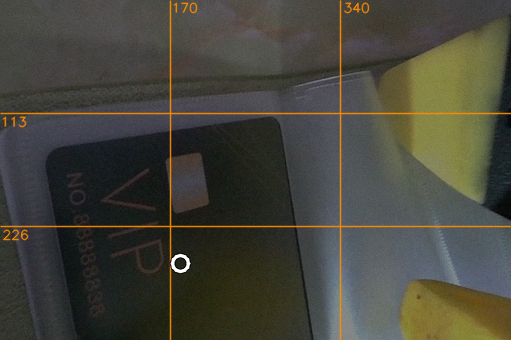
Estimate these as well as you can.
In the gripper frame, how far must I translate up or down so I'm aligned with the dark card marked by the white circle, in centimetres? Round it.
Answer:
Up 1 cm
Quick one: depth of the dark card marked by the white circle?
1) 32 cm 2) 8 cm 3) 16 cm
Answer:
2)
